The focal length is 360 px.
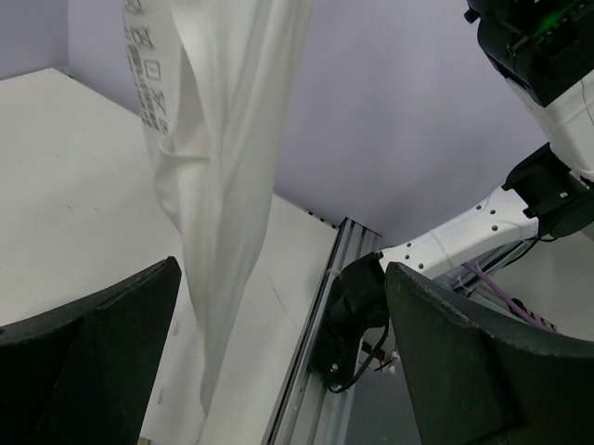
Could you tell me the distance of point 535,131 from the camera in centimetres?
60.9

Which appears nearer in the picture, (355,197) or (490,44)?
(490,44)

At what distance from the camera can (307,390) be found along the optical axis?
0.50 meters

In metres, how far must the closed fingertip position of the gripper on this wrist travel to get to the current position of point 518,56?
0.24

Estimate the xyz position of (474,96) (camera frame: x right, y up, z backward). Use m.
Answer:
(0.301, 0.216, -0.606)

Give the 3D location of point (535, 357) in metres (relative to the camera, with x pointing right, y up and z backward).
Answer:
(0.038, -0.021, -0.057)

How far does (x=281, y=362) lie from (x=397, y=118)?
18.46 inches

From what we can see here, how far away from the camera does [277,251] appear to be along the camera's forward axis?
66.4 cm

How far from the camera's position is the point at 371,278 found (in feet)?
1.63

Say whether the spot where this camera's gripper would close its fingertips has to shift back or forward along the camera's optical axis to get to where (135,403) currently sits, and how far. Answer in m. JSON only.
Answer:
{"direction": "back", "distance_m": 0.039}

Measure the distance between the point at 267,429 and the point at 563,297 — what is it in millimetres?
784

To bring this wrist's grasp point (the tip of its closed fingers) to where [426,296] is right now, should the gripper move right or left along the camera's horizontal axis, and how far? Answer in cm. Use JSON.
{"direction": "right", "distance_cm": 4.4}

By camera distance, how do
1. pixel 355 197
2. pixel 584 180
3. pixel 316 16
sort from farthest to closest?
1. pixel 355 197
2. pixel 316 16
3. pixel 584 180

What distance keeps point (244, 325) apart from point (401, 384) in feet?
0.88

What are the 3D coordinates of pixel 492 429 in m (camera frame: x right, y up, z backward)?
(0.039, -0.041, -0.071)

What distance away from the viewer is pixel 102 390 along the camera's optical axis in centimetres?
9.2

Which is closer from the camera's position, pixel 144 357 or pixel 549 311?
pixel 144 357

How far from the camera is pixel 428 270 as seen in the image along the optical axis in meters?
0.47

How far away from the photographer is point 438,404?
0.313 ft

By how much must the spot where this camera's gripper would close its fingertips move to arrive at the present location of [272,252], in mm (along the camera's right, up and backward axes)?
(-36, -32, -508)

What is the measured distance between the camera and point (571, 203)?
407 mm

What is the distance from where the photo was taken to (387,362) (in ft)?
1.92

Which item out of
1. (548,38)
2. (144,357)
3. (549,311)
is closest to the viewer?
(144,357)

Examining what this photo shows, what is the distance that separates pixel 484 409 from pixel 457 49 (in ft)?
2.08

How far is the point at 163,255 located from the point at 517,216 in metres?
0.49

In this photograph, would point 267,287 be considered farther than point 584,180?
Yes

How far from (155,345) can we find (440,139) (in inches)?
25.79
